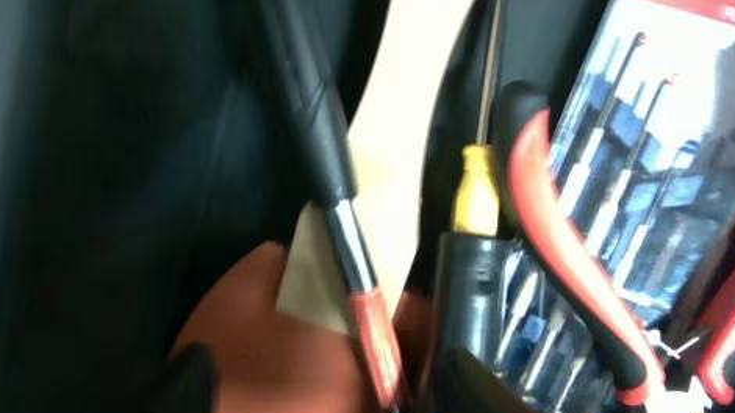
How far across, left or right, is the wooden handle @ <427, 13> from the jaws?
Taken left-right from the claw, the wooden handle @ <427, 13> is located 0.027 meters right.
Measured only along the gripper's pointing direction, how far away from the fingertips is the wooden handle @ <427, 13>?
The fingertips would come level with the wooden handle @ <427, 13> after a forward move of 0.069 meters.
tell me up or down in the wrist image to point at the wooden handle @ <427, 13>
To aim directly at the wooden handle @ <427, 13>, the end effector must shift, in its own camera frame, up.
